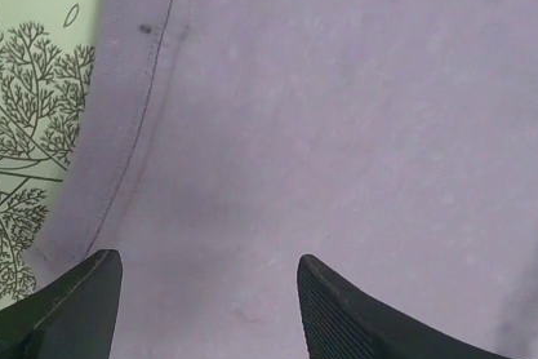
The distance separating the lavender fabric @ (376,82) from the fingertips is 3.4in.
